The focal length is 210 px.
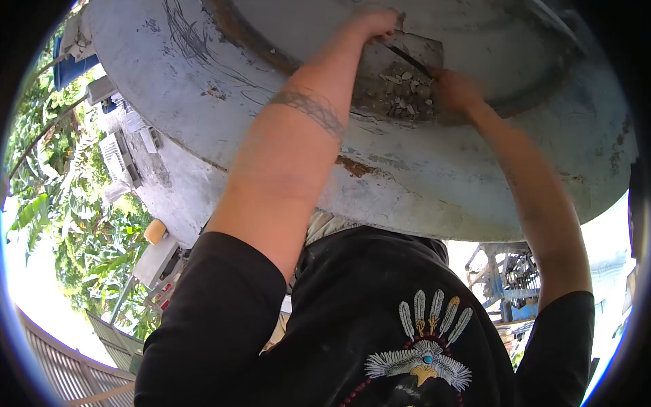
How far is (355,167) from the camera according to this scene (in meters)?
0.348

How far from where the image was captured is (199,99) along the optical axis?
295mm

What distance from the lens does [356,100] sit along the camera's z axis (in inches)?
24.02

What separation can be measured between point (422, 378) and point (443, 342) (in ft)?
0.130

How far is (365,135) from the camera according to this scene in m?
0.459

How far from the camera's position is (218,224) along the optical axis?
0.144 m

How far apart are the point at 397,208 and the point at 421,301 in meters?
0.153

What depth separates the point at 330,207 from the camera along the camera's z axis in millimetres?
273

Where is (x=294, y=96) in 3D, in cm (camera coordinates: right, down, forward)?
(-2.7, -9.7, 17.2)

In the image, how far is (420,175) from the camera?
1.145 feet

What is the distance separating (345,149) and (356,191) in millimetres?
120

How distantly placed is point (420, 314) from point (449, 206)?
7.72 inches

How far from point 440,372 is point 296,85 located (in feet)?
0.890

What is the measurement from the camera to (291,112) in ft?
0.557

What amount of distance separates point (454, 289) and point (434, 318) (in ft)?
0.112

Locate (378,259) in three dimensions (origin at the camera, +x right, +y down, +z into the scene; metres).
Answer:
(0.071, 0.075, 0.271)

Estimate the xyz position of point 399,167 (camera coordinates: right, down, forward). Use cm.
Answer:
(13.6, -6.7, 36.9)

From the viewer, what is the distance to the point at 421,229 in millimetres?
268
